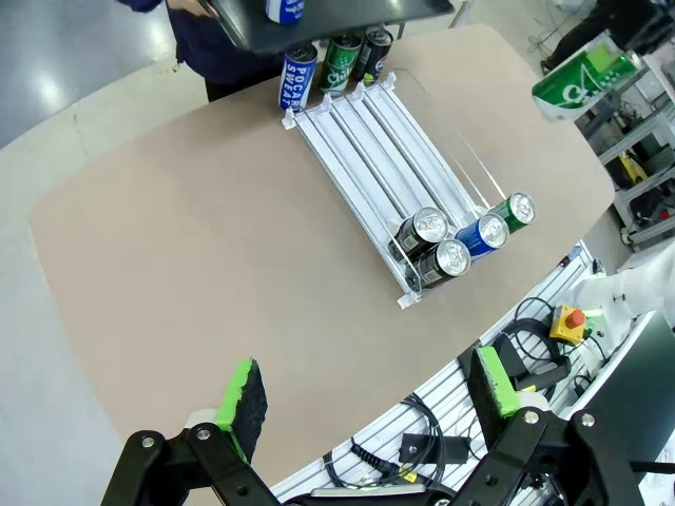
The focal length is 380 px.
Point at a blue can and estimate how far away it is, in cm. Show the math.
Pixel: (486, 234)
Edges: (475, 221), (493, 250)
Size in the image = sqrt((493 - 475)^2 + (250 - 221)^2) = 34 px
Actual size ≈ 4.7 cm
Depth = focal length * actual size / size in the image = 380 * 4.7 / 34 = 52.5 cm
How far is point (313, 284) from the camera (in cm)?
57.7
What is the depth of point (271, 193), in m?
0.60
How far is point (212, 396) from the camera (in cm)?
50.3
